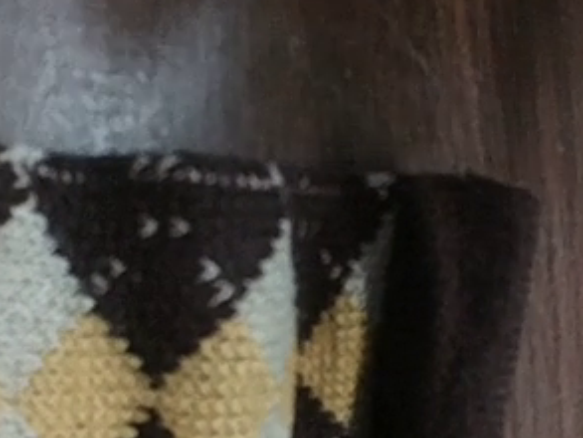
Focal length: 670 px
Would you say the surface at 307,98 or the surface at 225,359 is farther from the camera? The surface at 307,98.
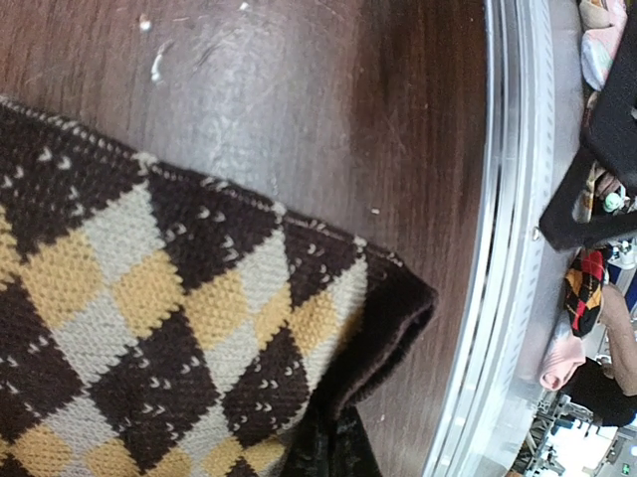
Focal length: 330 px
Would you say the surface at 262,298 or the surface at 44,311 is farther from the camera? The surface at 262,298.
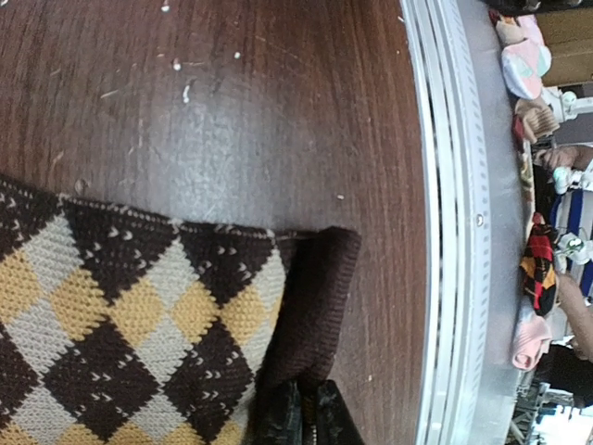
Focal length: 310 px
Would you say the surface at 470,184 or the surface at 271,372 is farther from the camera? The surface at 470,184.
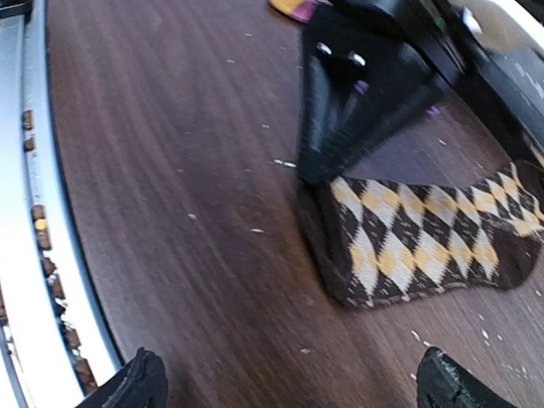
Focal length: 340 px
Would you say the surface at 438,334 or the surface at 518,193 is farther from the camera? The surface at 518,193.
